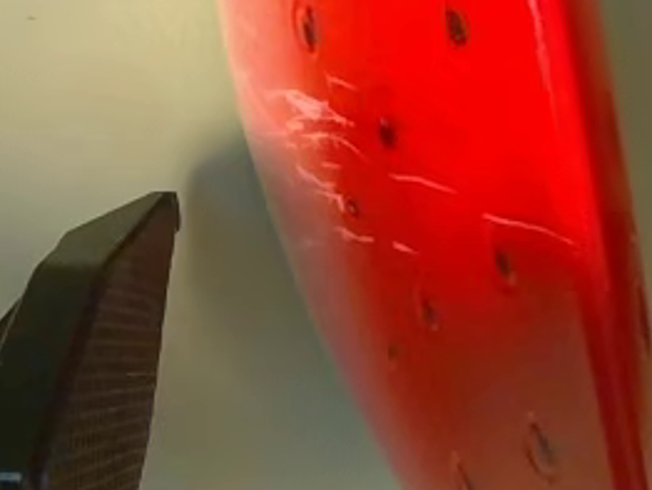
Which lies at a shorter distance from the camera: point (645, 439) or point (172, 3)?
point (645, 439)
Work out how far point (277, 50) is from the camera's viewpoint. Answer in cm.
~10.1 cm
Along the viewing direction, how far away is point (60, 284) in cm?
~10.0 cm
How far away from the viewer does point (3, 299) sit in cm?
~14.3 cm
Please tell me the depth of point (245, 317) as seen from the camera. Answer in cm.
~14.7 cm
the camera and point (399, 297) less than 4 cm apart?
no
